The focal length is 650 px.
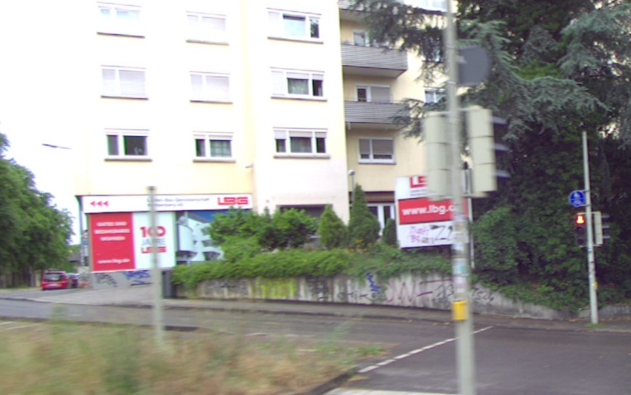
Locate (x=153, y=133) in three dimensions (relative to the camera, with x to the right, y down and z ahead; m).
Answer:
(-7.23, -2.72, 31.73)

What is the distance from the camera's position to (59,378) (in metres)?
6.59

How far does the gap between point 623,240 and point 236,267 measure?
13260mm

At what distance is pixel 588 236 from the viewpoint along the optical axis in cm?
1632

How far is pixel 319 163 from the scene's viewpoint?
32.2m

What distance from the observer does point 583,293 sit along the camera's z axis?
61.9ft

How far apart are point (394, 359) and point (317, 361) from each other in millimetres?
2168

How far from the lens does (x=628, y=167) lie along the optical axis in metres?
20.8

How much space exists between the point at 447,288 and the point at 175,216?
16.5 meters

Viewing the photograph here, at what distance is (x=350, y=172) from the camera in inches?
1115

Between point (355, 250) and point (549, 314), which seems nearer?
point (549, 314)

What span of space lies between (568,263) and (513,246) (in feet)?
5.72

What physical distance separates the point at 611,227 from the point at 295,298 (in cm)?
1060

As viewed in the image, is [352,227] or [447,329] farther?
[352,227]

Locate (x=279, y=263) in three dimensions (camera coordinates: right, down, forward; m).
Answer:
(-1.16, 2.13, 22.13)

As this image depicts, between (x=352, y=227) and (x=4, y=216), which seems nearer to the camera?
(x=352, y=227)

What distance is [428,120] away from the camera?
22.2 feet

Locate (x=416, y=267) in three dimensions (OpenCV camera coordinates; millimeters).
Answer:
(3087, 2041, 19484)

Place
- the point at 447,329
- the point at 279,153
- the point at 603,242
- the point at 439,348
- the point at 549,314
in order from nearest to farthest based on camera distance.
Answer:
1. the point at 439,348
2. the point at 447,329
3. the point at 549,314
4. the point at 603,242
5. the point at 279,153

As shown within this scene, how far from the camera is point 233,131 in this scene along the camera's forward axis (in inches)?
1288

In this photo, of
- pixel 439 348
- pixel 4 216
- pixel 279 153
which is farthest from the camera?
pixel 4 216

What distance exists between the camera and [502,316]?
1775 cm

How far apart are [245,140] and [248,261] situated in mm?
10773
